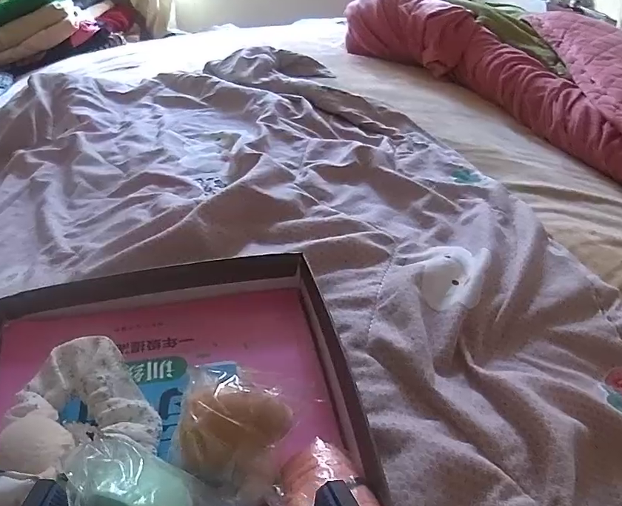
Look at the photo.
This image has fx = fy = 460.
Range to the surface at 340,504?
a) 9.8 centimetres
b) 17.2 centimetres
a
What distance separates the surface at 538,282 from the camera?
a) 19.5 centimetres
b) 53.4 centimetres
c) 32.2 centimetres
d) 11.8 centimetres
c
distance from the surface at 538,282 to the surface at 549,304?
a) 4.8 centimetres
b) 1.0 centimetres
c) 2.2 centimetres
c
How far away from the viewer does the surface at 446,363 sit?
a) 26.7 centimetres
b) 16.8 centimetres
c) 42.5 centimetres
a
